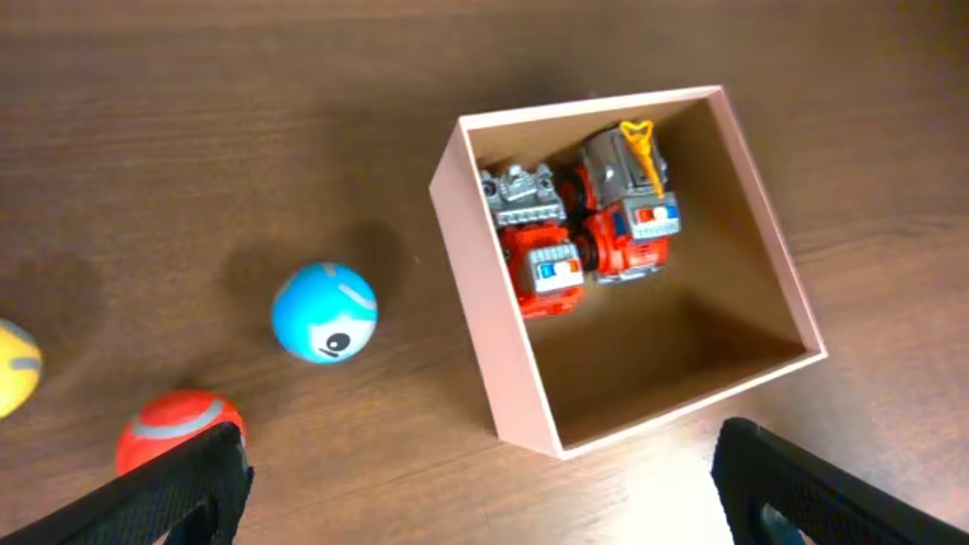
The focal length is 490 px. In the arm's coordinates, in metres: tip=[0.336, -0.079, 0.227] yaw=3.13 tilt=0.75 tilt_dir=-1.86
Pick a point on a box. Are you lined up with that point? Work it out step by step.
Box: at (685, 335)
Spot straight below the gripper: (391, 416)
Offset right in the image ≈ 0.223 m
Offset up in the image ≈ 0.062 m
Image right, in the arm's axes = (cos(yaw), sin(yaw)) = (cos(3.13), sin(3.13)) = (-1.000, 0.012)
Image up, in the arm's axes = (-sin(yaw), cos(yaw)) = (-0.012, -1.000)
Move = offset right × image right + offset up × image up = 0.223 × (-1.000, 0.012) + 0.062 × (-0.012, -1.000) = (-0.224, -0.059) m
New position = tip + move = (0.336, -0.079) + (-0.224, -0.059) = (0.112, -0.138) m
Length of the move = √((-0.224)² + (-0.059)²) = 0.232 m
Lined up (within 0.02 m)? 0.232 ≥ 0.02, so no
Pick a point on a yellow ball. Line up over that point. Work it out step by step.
Yellow ball: at (28, 364)
Spot straight below the gripper: (391, 416)
Offset right in the image ≈ -0.187 m
Offset up in the image ≈ 0.025 m
Image right, in the arm's axes = (cos(yaw), sin(yaw)) = (cos(3.13), sin(3.13)) = (-1.000, 0.012)
Image up, in the arm's axes = (-sin(yaw), cos(yaw)) = (-0.012, -1.000)
Move = offset right × image right + offset up × image up = -0.187 × (-1.000, 0.012) + 0.025 × (-0.012, -1.000) = (0.187, -0.027) m
New position = tip + move = (0.336, -0.079) + (0.187, -0.027) = (0.523, -0.106) m
Length of the move = √(0.187² + (-0.027)²) = 0.189 m
Lined up before the move (within 0.02 m)? 0.189 ≥ 0.02, so no
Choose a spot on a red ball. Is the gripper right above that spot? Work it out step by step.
Red ball: at (186, 411)
Spot straight below the gripper: (391, 416)
Offset right in the image ≈ -0.106 m
Offset up in the image ≈ 0.003 m
Image right, in the arm's axes = (cos(yaw), sin(yaw)) = (cos(3.13), sin(3.13)) = (-1.000, 0.012)
Image up, in the arm's axes = (-sin(yaw), cos(yaw)) = (-0.012, -1.000)
Move = offset right × image right + offset up × image up = -0.106 × (-1.000, 0.012) + 0.003 × (-0.012, -1.000) = (0.106, -0.004) m
New position = tip + move = (0.336, -0.079) + (0.106, -0.004) = (0.442, -0.083) m
Length of the move = √(0.106² + (-0.004)²) = 0.106 m
Lined up (within 0.02 m)? 0.106 ≥ 0.02, so no
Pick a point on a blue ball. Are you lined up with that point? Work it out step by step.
Blue ball: at (324, 308)
Spot straight below the gripper: (391, 416)
Offset right in the image ≈ -0.044 m
Offset up in the image ≈ 0.058 m
Image right, in the arm's axes = (cos(yaw), sin(yaw)) = (cos(3.13), sin(3.13)) = (-1.000, 0.012)
Image up, in the arm's axes = (-sin(yaw), cos(yaw)) = (-0.012, -1.000)
Move = offset right × image right + offset up × image up = -0.044 × (-1.000, 0.012) + 0.058 × (-0.012, -1.000) = (0.043, -0.059) m
New position = tip + move = (0.336, -0.079) + (0.043, -0.059) = (0.379, -0.138) m
Length of the move = √(0.043² + (-0.059)²) = 0.073 m
Lined up (within 0.02 m)? 0.073 ≥ 0.02, so no
